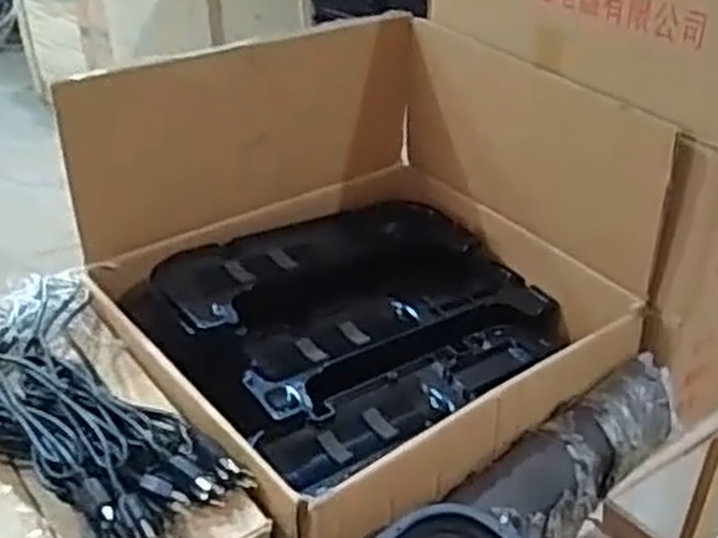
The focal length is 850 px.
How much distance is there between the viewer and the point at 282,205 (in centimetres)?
129.5

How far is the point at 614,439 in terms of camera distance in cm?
103.8

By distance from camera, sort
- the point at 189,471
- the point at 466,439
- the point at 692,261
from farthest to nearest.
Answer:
1. the point at 692,261
2. the point at 466,439
3. the point at 189,471

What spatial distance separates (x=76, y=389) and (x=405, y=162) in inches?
27.54

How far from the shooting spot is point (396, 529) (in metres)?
0.877

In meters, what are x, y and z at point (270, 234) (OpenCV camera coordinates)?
(-0.128, -0.051, 1.267)

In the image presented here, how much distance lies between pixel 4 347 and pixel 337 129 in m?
0.565

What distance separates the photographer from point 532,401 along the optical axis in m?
1.033

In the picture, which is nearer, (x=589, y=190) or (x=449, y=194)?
(x=589, y=190)

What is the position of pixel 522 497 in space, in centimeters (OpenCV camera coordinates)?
(18.5, 25.9, 94.5)

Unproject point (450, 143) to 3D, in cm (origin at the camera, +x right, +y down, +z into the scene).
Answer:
(14.9, -20.4, 137.5)

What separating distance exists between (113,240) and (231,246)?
0.158 metres

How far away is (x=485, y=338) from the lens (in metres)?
1.216

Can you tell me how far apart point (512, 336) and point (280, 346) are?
333 millimetres

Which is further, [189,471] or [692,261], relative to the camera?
[692,261]

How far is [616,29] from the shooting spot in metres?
1.040

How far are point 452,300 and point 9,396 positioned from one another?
0.605 meters

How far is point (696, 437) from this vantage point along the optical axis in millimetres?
1341

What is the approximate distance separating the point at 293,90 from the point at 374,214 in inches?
9.00

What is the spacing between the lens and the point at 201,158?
47.88 inches

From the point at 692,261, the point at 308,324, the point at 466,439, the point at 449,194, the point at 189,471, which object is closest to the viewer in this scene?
the point at 189,471

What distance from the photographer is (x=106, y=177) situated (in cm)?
115.4

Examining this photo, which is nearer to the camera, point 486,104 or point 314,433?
point 314,433
